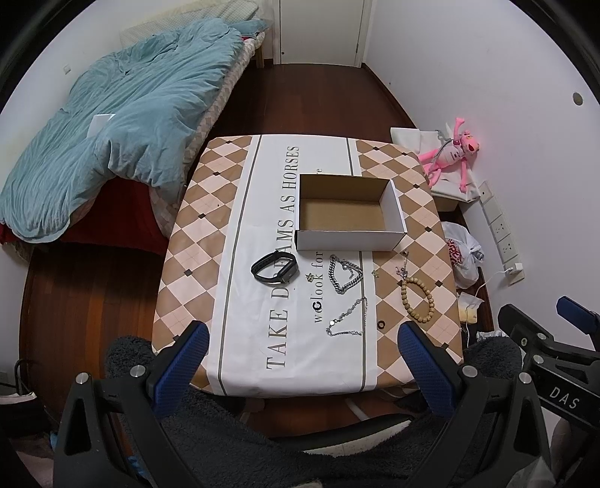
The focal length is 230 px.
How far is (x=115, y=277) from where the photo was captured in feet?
2.660

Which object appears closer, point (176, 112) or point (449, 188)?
point (176, 112)

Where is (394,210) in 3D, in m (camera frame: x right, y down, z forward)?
(0.167, -0.080, 0.384)

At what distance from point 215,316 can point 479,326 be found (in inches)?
39.28

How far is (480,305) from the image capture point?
770 mm

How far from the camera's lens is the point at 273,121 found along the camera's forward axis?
1284mm

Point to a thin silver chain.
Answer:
(347,319)

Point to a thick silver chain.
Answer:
(344, 273)

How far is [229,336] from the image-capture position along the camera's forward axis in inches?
13.41

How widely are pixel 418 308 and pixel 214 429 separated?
391mm

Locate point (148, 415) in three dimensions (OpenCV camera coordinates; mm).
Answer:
(-46, 48, 45)

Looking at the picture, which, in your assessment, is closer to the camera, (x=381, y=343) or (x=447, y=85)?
(x=381, y=343)

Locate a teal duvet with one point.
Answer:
(113,124)

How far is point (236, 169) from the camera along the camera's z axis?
0.490m

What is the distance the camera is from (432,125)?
3.350 feet

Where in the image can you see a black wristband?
(275,267)

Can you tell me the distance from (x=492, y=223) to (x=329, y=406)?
3.126 ft

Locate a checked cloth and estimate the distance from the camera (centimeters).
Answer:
(201, 231), 41.8 centimeters

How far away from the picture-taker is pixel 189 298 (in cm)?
36.3

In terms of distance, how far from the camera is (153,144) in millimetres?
391

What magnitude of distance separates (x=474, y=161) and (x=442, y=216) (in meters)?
0.322

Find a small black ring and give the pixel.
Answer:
(381, 324)

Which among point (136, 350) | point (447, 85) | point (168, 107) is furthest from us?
point (447, 85)
